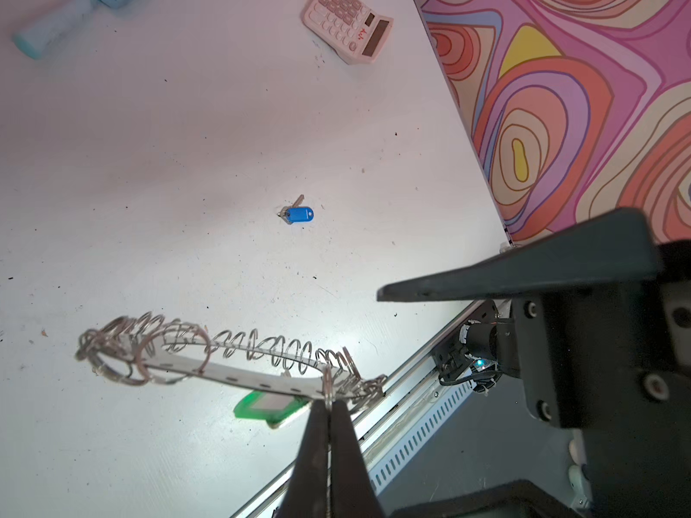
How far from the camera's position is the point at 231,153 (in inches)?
16.49

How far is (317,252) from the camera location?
1.538ft

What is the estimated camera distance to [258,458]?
39.1cm

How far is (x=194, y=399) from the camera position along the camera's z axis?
36.2cm

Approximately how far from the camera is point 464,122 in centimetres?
76.1

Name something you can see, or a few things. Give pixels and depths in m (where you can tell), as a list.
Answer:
- keyring [224,372]
- green-tagged key [269,408]
- blue-tagged key [299,214]: 0.451 m

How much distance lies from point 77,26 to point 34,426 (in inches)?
17.48

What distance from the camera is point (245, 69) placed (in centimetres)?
44.4

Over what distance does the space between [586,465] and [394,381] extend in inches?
16.34

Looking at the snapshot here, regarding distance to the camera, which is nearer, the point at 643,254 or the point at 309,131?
the point at 643,254

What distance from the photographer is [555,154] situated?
638mm

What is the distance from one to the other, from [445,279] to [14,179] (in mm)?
458

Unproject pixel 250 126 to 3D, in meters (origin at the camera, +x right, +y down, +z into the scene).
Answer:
(-0.148, -0.193, 0.438)

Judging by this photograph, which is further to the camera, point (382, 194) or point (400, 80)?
point (400, 80)

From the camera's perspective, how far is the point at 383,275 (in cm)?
52.7

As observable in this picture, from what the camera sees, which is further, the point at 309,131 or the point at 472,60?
the point at 472,60

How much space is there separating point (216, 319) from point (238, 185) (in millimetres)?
183

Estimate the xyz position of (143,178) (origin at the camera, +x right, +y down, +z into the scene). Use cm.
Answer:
(-26.4, -9.9, 36.0)
